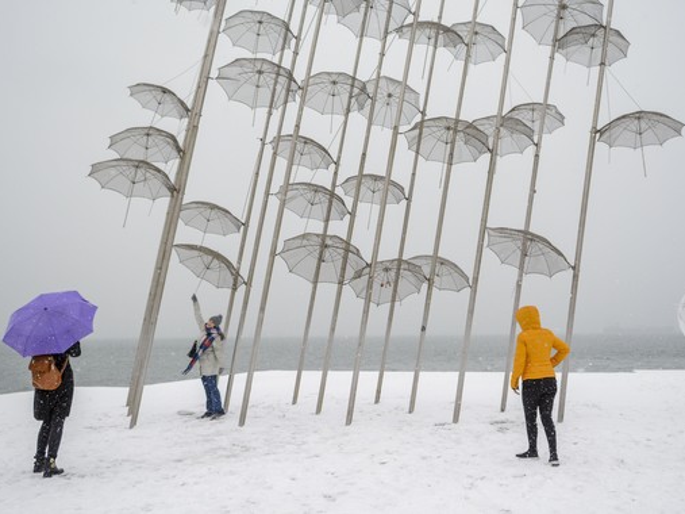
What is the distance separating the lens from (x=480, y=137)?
9.83m

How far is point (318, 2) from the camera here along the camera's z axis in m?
11.4

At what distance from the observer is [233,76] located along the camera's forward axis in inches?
436

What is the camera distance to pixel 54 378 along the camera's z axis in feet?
21.5

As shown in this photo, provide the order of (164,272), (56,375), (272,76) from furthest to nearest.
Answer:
(272,76) → (164,272) → (56,375)

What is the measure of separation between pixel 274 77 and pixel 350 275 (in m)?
5.14

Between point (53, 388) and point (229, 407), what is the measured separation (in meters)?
4.90

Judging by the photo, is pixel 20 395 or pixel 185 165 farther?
pixel 20 395

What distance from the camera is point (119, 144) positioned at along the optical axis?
35.7 feet

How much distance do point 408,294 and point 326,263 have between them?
101 inches

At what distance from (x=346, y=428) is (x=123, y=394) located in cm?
763

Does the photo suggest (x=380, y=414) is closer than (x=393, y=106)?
Yes

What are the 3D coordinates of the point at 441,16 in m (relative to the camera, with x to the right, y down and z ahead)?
(2.35, -5.68, 10.55)

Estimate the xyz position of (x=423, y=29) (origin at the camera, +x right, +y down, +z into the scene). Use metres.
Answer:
(2.07, -5.77, 11.32)

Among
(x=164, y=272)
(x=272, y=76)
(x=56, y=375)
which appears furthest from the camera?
(x=272, y=76)

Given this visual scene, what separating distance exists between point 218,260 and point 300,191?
252 centimetres

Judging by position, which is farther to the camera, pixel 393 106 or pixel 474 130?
pixel 393 106

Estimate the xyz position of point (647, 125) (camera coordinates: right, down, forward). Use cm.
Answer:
(630, -272, 889)

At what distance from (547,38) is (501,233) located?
208 inches

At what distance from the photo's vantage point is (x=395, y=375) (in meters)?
16.7

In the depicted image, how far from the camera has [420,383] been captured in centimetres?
1465

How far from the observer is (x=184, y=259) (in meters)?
11.0

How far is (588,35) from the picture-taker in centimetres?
951
